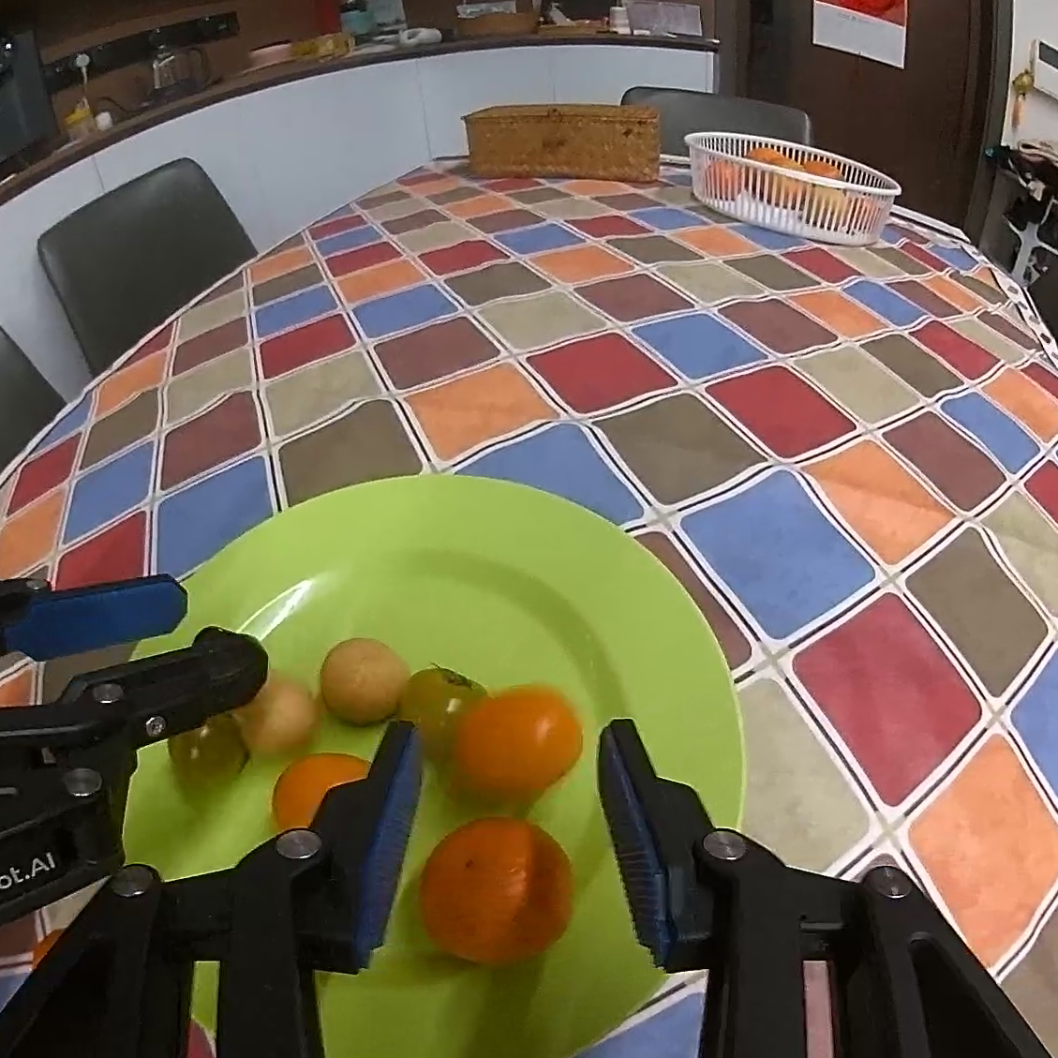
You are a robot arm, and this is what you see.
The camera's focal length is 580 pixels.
**Question:** Is the blurred orange at (516, 745) more than 1.7 centimetres wide? Write 1 for yes and 0 for no.
**Answer:** 1

**Question:** In camera terms, the target is the blurred orange at (516, 745): what left/right, up/down and forward/back move should the larger orange at (496, 889) make to get there? Measure in cm.
**Answer:** right by 0.5; up by 2.8; forward by 3.0

**Question:** Against the green plate at (501, 516) as a reference, what is the depth of the larger orange at (496, 889) relative to the camera? Answer farther or closer.
**Answer:** closer

**Question:** If you start at the green plate at (501, 516) and move toward the blurred orange at (516, 745) in the picture, do you go down or up?
**Answer:** down

